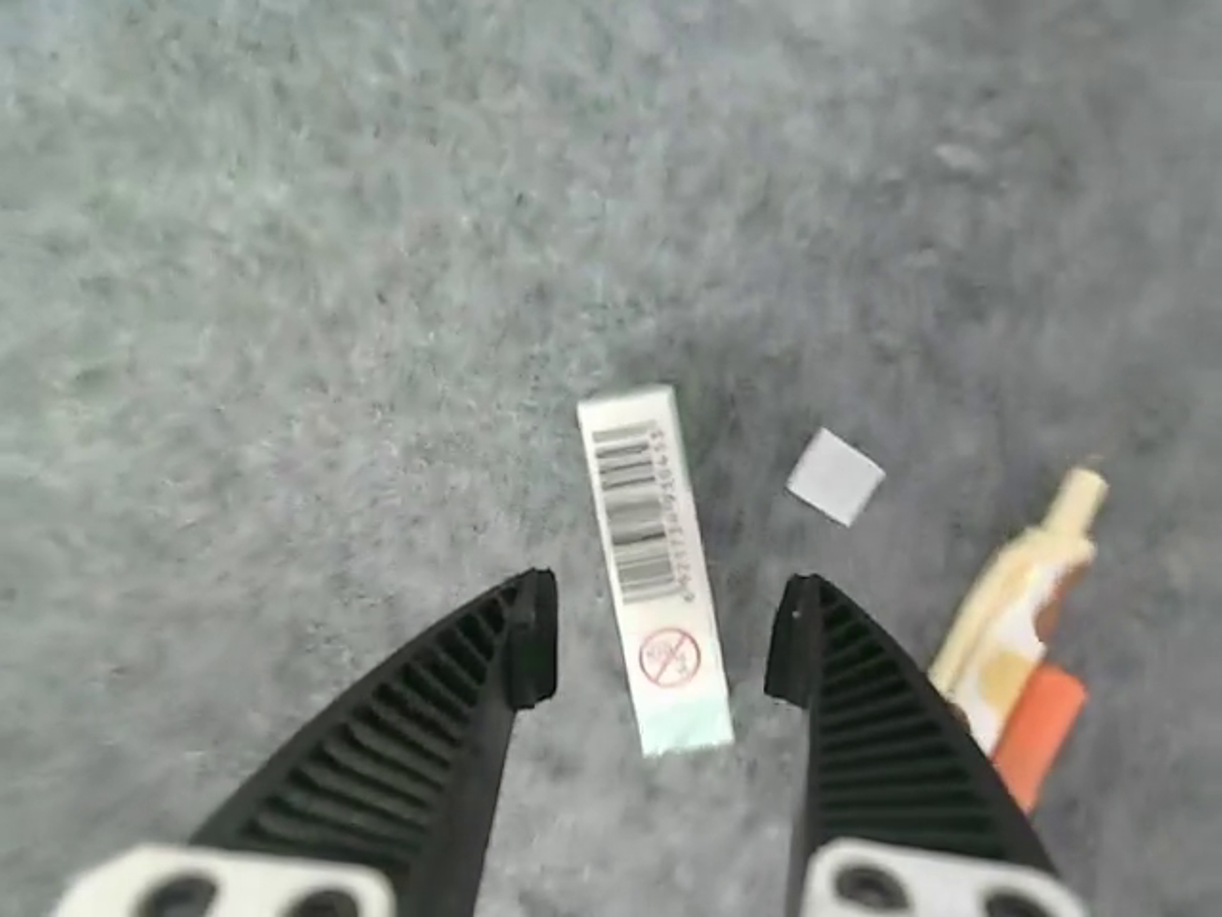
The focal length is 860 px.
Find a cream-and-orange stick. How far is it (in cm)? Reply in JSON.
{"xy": [1014, 639], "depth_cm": 14.5}
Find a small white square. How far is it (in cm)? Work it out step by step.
Pixel: (835, 476)
Edges: (801, 456), (868, 500)
Span in pixels = sqrt((868 - 801)^2 + (500 - 456)^2) = 80 px
True span ≈ 1.4 cm
Distance = focal length * true span / span in pixels = 860 * 1.4 / 80 = 15.1 cm
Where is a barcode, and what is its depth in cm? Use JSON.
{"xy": [650, 553], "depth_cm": 13.9}
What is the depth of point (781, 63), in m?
0.143
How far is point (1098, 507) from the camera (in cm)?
14.9
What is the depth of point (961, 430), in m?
0.149
